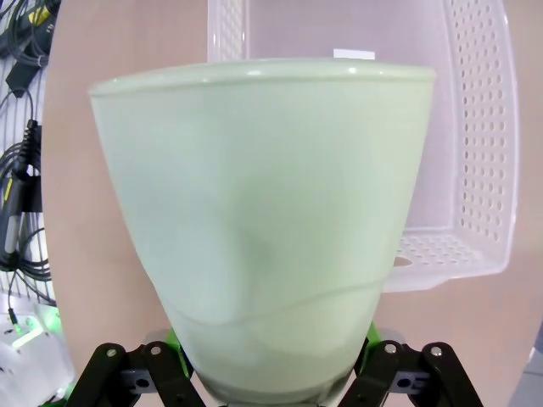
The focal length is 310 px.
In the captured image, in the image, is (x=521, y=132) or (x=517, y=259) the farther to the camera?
(x=517, y=259)

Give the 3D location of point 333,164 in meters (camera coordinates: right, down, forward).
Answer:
(0.011, -0.009, 0.054)

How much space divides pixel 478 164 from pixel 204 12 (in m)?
0.268

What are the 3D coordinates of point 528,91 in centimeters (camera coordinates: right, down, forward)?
(26.8, -13.0, 22.5)

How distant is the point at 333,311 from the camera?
0.074m

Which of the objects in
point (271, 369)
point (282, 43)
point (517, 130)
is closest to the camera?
point (271, 369)

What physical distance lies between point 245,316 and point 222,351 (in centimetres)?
1.9

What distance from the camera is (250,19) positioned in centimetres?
22.8

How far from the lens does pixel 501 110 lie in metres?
0.171

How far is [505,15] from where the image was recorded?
13.9cm

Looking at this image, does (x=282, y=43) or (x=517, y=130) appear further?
(x=282, y=43)

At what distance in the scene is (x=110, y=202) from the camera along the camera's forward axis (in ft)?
0.844

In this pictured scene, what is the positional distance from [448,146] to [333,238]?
238 mm

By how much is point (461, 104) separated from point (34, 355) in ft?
2.308

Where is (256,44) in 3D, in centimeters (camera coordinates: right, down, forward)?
(-1.4, -14.3, 23.2)

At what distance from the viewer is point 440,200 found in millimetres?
249

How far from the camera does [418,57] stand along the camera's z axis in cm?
22.8

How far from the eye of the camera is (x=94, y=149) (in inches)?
9.83

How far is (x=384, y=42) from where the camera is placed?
227 millimetres

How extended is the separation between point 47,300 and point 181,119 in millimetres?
568

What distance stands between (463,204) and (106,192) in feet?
1.054

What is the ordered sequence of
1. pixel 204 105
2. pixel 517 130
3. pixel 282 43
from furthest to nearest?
pixel 282 43, pixel 517 130, pixel 204 105

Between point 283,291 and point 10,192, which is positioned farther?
point 10,192
